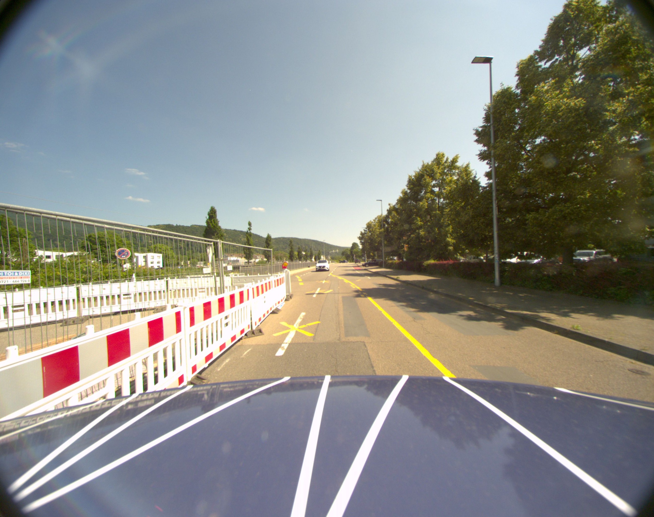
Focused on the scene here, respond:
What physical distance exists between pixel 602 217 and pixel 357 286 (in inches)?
398

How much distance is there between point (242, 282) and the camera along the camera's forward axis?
9.15 m

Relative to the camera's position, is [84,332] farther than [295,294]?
No

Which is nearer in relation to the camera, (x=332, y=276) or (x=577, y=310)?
(x=577, y=310)

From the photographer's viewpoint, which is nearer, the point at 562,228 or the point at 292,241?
the point at 562,228

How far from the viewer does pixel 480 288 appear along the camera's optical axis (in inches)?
415

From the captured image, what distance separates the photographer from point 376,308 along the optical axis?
25.6 feet

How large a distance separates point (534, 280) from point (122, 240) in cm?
1180

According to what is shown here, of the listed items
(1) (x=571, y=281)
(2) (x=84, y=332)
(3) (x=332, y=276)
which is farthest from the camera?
(3) (x=332, y=276)

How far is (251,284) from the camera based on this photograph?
360 inches

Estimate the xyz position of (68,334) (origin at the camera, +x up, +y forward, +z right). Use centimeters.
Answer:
(-192, 596, -674)

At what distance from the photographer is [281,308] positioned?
795 cm

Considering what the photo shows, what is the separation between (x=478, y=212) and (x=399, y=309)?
7504mm

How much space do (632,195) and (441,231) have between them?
13.2 metres

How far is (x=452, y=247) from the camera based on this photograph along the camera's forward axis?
19060 mm

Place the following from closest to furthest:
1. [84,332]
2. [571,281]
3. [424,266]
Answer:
1. [84,332]
2. [571,281]
3. [424,266]

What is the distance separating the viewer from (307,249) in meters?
60.8

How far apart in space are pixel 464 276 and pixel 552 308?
6.86 m

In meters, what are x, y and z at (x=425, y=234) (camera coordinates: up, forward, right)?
(2.35, 20.05, 8.45)

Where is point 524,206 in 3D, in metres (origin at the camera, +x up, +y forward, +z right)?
(2.23, 9.37, 7.99)

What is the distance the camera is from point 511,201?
9861 millimetres

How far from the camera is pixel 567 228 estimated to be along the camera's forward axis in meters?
7.55

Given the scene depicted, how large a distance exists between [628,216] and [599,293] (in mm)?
3149
